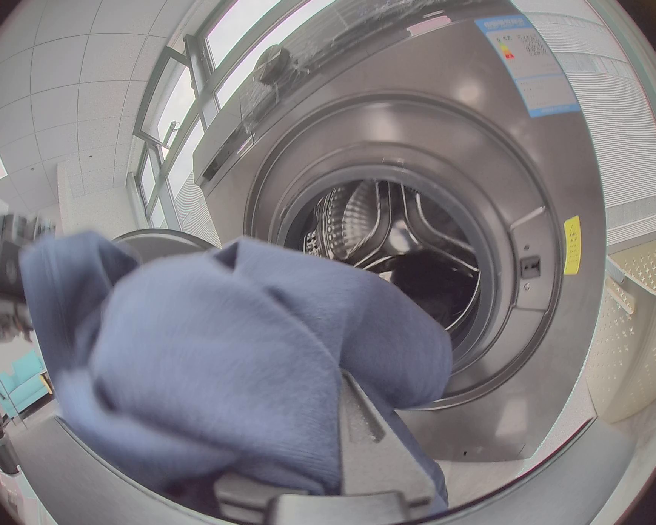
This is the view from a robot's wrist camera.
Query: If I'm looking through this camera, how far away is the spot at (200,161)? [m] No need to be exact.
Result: Close to 0.32 m.
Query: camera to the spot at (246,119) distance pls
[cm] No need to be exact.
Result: The spot at (246,119) sits about 23 cm away.
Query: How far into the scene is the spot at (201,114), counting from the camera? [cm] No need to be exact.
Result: I'd say 111 cm.
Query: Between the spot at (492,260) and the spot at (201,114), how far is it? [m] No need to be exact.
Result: About 1.86 m apart.
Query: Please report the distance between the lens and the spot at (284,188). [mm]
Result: I'd say 264 mm.
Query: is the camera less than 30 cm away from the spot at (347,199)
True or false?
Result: False
